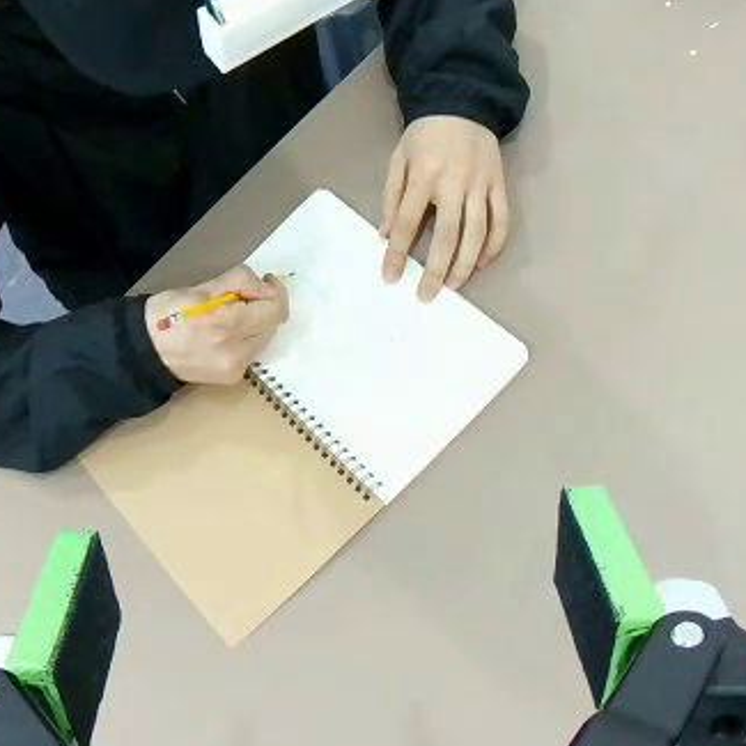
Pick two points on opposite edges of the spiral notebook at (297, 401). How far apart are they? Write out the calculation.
True size ≈ 26.6 cm
Endpoints: (152, 548), (416, 283)
Size in the image = √((416 - 152)² + (548 - 283)²) = 374 px
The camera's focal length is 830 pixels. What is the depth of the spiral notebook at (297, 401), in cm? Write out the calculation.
Depth = focal length × true size / size in the image = 830 × 26.6 / 374 = 59.0 cm
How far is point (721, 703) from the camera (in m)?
0.078
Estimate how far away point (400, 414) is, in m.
0.554
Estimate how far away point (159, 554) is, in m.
0.558
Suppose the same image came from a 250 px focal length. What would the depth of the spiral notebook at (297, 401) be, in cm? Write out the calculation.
Depth = focal length × true size / size in the image = 250 × 26.6 / 374 = 17.8 cm
